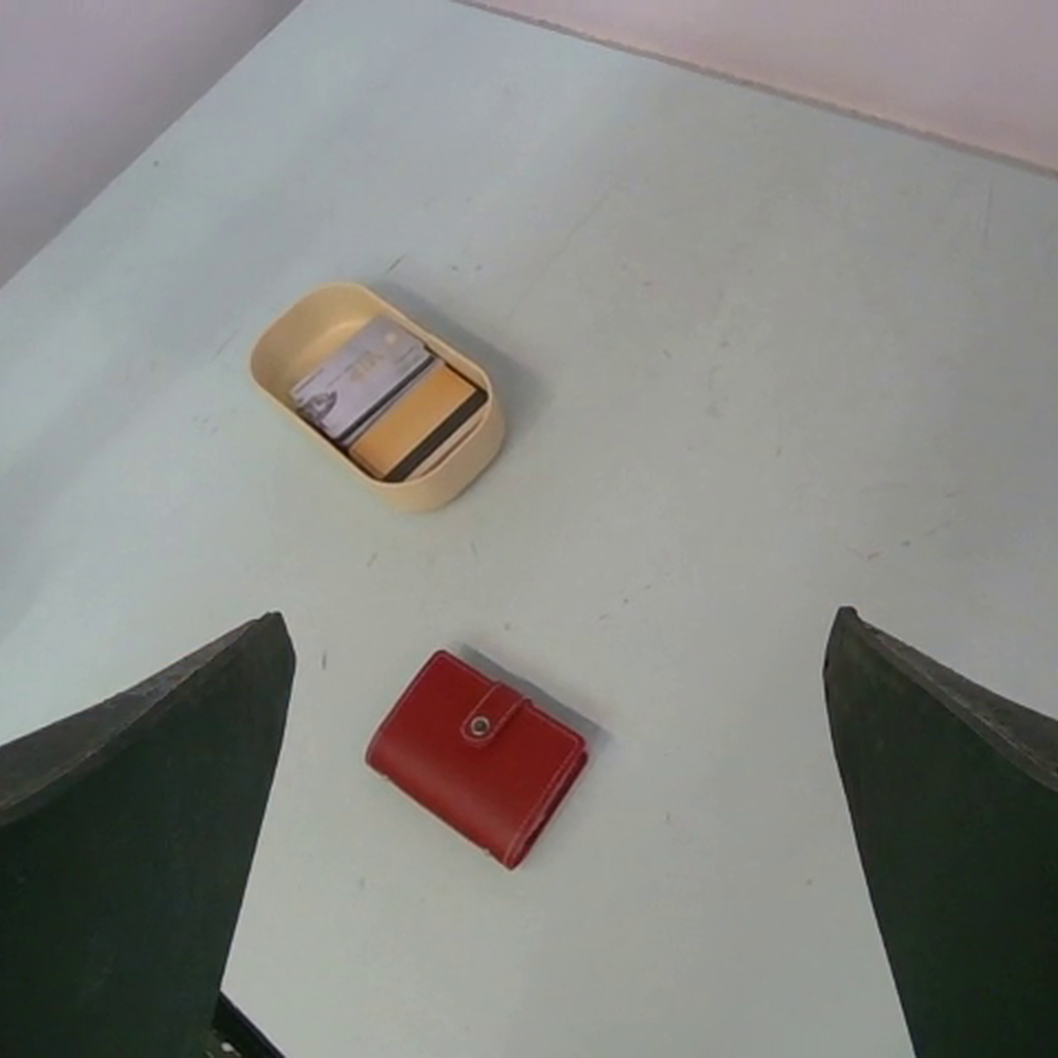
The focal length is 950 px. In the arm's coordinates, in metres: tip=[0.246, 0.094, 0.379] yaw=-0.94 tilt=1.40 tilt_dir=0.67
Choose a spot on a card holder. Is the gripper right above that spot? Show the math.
Card holder: at (470, 748)
Spot straight below the gripper: (712, 917)
Gap right in the image ≈ -0.120 m
Gap up in the image ≈ 0.084 m
Image right, in the arm's axes = (cos(yaw), sin(yaw)) = (cos(-0.94), sin(-0.94)) = (0.590, -0.808)
Image up, in the arm's axes = (-sin(yaw), cos(yaw)) = (0.808, 0.590)
Move = gap right × image right + gap up × image up = -0.120 × (0.590, -0.808) + 0.084 × (0.808, 0.590) = (-0.003, 0.147) m
New position = tip + move = (0.246, 0.094) + (-0.003, 0.147) = (0.243, 0.241) m
Length of the move = √((-0.003)² + 0.147²) = 0.147 m
Lined up (within 0.02 m)? 0.147 ≥ 0.02, so no
